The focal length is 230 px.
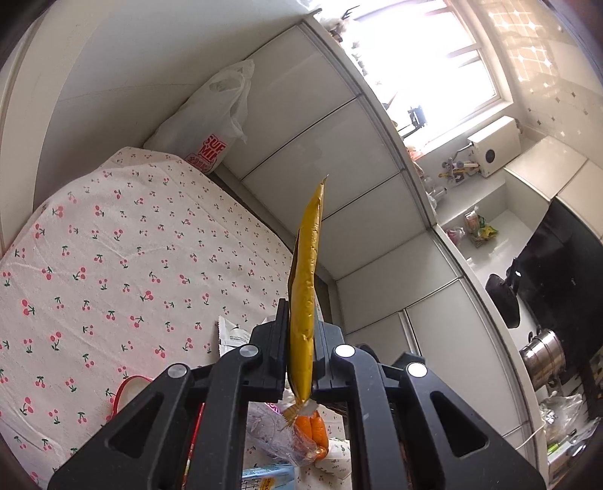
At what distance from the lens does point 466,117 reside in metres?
1.315

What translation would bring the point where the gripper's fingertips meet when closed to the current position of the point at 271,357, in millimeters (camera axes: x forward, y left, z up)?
(-55, 9, -3)

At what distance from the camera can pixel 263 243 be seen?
1.758 feet

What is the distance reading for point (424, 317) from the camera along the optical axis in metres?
0.892

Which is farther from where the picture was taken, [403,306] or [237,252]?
[403,306]

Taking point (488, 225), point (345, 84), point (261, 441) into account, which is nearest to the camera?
point (261, 441)

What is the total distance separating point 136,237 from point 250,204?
877 millimetres

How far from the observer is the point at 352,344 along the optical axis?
1.057 metres

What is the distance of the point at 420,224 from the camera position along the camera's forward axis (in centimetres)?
116.9

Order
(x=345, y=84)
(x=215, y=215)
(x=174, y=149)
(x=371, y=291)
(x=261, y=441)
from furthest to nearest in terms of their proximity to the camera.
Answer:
(x=371, y=291) → (x=345, y=84) → (x=174, y=149) → (x=215, y=215) → (x=261, y=441)

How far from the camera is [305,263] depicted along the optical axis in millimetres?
99

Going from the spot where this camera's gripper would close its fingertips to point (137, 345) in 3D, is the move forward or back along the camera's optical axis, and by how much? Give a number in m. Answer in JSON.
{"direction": "forward", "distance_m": 0.059}

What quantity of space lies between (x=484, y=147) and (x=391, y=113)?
842 millimetres

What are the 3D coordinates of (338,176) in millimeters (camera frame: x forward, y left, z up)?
(1010, -186, 333)

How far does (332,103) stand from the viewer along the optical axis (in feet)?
2.633

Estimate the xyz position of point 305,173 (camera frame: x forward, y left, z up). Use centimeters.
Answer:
(100.2, -3.5, 33.9)

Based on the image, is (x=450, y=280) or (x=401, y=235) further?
(x=401, y=235)

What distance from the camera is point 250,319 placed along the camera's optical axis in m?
0.372

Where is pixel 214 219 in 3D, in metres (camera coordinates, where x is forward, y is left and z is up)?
(0.427, 0.159, 0.058)

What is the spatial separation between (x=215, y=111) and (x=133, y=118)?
0.283 m

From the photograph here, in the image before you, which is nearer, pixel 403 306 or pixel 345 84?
pixel 345 84

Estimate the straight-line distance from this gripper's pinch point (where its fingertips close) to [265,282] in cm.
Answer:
33.8

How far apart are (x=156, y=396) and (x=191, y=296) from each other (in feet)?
0.876

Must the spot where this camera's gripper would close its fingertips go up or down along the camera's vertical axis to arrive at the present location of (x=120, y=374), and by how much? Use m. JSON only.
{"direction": "down", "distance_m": 0.088}

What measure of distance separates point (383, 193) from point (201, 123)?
0.860m

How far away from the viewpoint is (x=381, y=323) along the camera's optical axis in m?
1.026

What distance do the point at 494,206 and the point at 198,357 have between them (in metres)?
2.080
